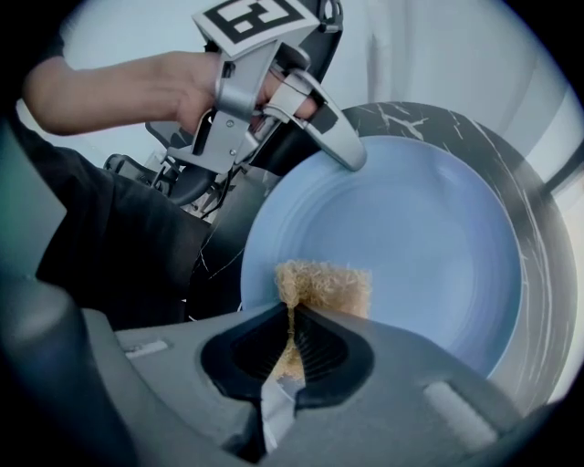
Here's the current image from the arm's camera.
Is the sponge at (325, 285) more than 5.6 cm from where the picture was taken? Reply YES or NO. YES
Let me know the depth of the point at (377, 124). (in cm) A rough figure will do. 17
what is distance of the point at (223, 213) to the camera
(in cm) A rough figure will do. 19
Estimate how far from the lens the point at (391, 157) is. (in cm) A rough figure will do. 12
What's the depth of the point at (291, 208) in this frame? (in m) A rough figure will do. 0.13
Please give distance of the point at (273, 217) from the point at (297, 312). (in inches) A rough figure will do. 3
